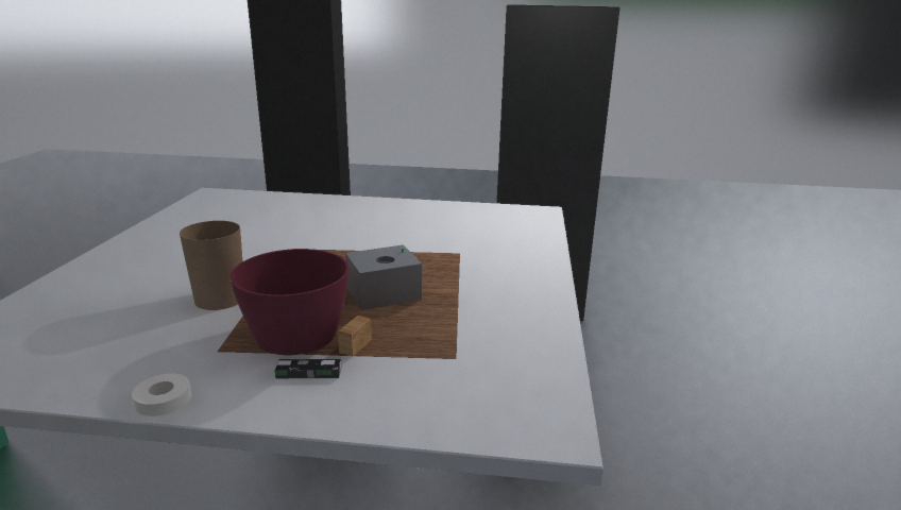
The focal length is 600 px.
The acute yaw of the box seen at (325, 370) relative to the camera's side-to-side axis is 2°.
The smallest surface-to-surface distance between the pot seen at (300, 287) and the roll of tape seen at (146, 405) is 4.7 inches.
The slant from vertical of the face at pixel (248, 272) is 8°.
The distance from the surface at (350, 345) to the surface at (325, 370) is 2.6 inches.
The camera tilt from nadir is 67°.
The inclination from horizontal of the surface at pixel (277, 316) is 79°.
